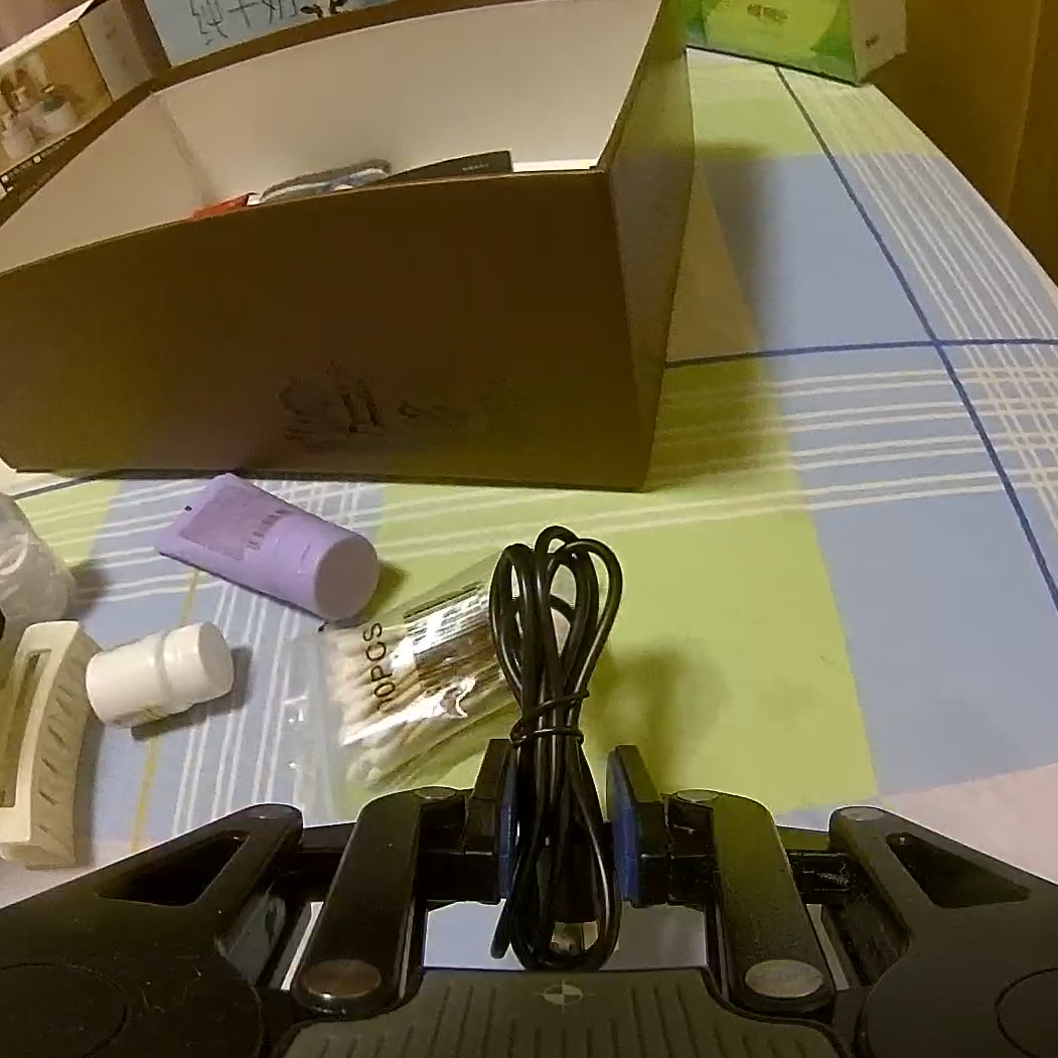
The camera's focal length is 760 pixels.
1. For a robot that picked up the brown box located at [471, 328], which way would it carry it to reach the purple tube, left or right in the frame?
left
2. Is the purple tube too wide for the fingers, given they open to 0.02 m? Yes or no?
yes
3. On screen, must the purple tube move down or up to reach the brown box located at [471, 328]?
up
